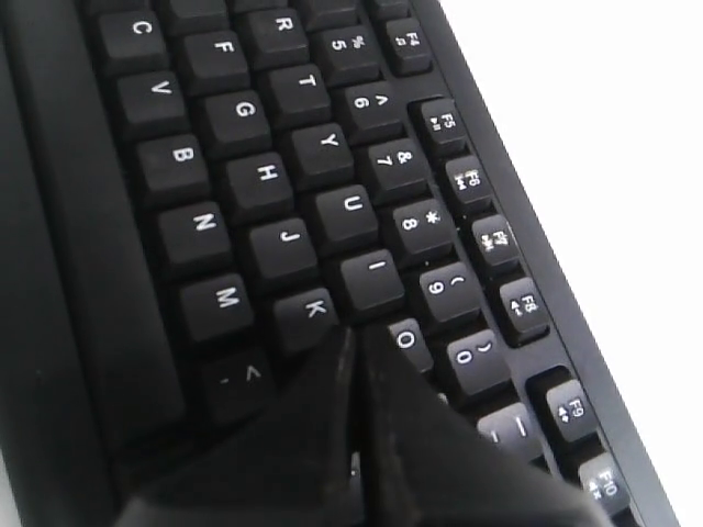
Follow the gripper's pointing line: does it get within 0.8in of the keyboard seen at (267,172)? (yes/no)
no
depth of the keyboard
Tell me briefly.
In camera coordinates, the keyboard has a depth of 5.5in.
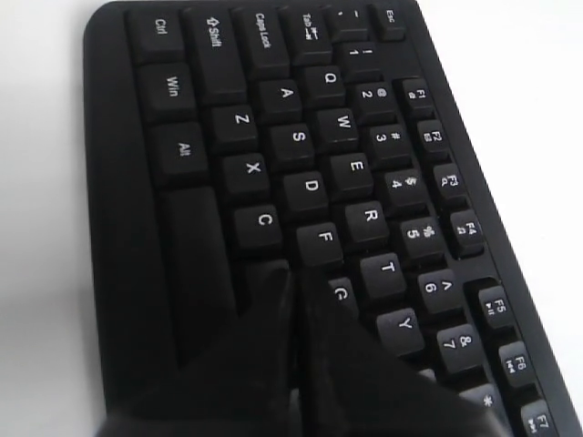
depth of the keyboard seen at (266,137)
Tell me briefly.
In camera coordinates, the keyboard has a depth of 6.2in.
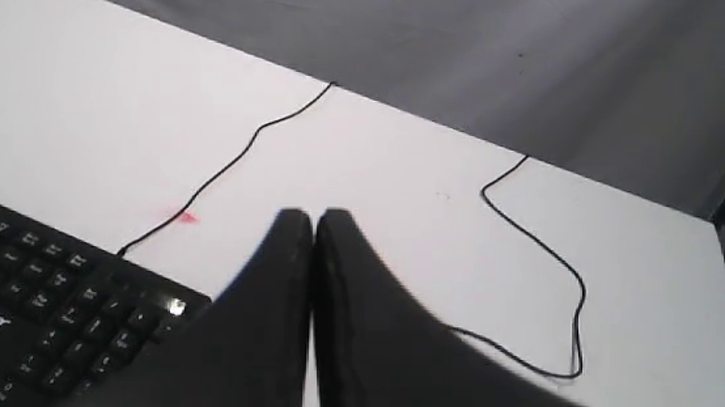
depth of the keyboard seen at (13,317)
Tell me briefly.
In camera coordinates, the keyboard has a depth of 15.8in.
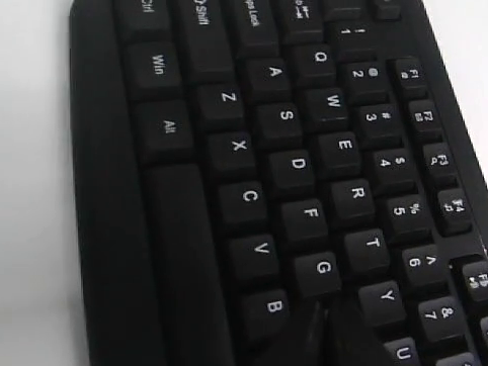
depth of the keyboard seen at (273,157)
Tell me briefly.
In camera coordinates, the keyboard has a depth of 6.8in.
